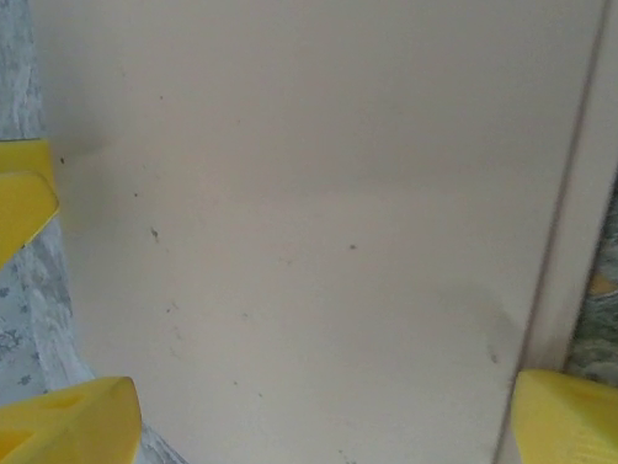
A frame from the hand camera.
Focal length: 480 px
Operator: Is the point at x=339, y=336 more than 30 cm from where the picture was taken?
Options: No | Yes
Robot: No
Operator: How far is the point at x=122, y=281 from where the picture was taken?
Options: 41 cm | 23 cm | 74 cm | 13 cm
Robot: 23 cm
Operator: Say the depth of the point at x=342, y=142.
Options: 11 cm | 7 cm
Robot: 11 cm
Operator: Tell me which of the point at x=147, y=451 and the point at x=509, y=105 is more distant from the lens.
Options: the point at x=147, y=451 | the point at x=509, y=105
Robot: the point at x=147, y=451
Operator: Which of the two, the point at x=91, y=143 or the point at x=243, y=411, is further from the camera?
Options: the point at x=243, y=411 | the point at x=91, y=143
Robot: the point at x=91, y=143
